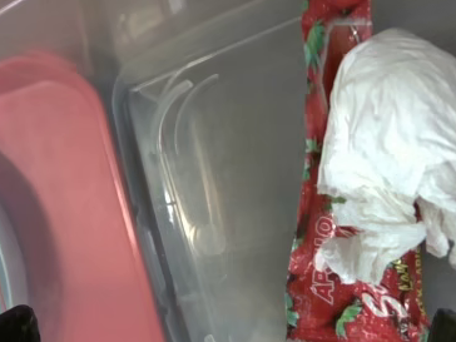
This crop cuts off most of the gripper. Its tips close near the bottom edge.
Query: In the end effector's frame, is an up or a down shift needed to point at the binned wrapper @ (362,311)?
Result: Down.
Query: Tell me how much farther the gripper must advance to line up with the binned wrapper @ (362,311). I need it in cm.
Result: 4.8 cm.
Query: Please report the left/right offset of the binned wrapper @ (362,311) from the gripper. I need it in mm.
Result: 49 mm right.
